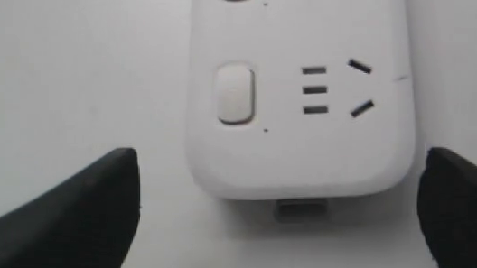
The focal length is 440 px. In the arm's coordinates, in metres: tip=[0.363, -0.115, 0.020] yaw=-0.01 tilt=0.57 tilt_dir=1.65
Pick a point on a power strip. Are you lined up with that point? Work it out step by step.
Power strip: pixel (301, 108)
Where the gripper would land: (286, 195)
Error right in the picture ≈ 0.005 m
Error up in the picture ≈ 0.026 m
Picture right, in the arm's axes = (cos(yaw), sin(yaw)) = (cos(-0.01), sin(-0.01)) = (1.000, -0.010)
Picture up, in the arm's axes = (-sin(yaw), cos(yaw)) = (0.010, 1.000)
Move = error right · picture right + error up · picture up = 0.005 · (1.000, -0.010) + 0.026 · (0.010, 1.000) = (0.005, 0.026) m
New position = tip + move = (0.363, -0.115) + (0.005, 0.026) = (0.368, -0.089) m
Length of the move = √(0.005² + 0.026²) = 0.026 m
Lined up (within 0.02 m)? 0.026 ≥ 0.02, so no
